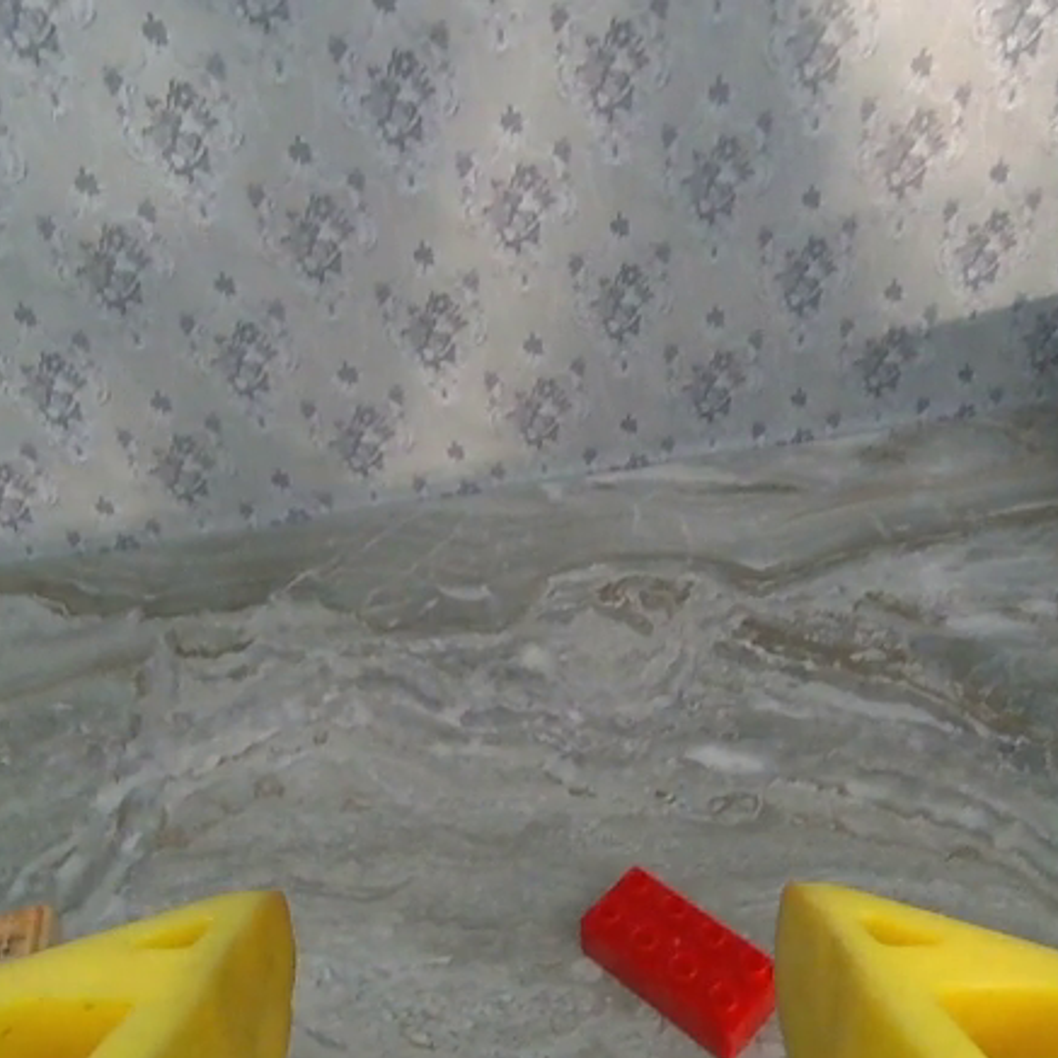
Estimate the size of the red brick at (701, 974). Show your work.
True span ≈ 6.5 cm
Edge pixels: (601, 896), (763, 1023)
Span in pixels = sqrt((763 - 601)^2 + (1023 - 896)^2) = 206 px
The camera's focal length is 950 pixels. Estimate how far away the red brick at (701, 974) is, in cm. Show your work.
Depth = focal length * true span / span in pixels = 950 * 6.5 / 206 = 30.0 cm
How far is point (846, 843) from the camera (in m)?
0.365
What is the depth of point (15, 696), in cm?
49.4
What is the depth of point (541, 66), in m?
0.508
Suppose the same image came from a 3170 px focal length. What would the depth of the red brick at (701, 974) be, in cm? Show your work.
Depth = focal length * true span / span in pixels = 3170 * 6.5 / 206 = 100.0 cm
